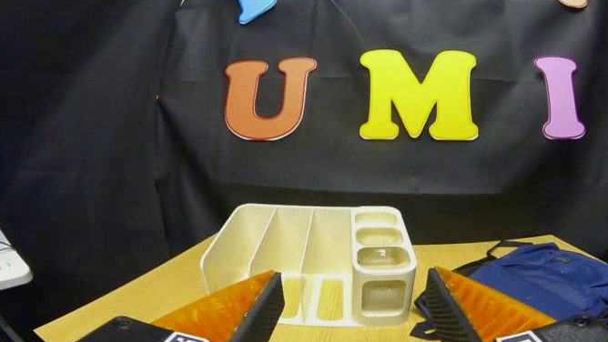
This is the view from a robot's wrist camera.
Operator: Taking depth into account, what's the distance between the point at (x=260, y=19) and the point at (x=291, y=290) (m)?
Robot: 0.925 metres.
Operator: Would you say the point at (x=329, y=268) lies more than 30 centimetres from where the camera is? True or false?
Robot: True.
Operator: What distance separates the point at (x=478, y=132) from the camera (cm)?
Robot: 69.0 centimetres.
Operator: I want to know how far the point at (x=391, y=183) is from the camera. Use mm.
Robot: 770 millimetres.
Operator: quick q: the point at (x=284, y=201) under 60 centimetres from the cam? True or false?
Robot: False.
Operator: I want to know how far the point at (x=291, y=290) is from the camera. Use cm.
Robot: 53.1 centimetres.
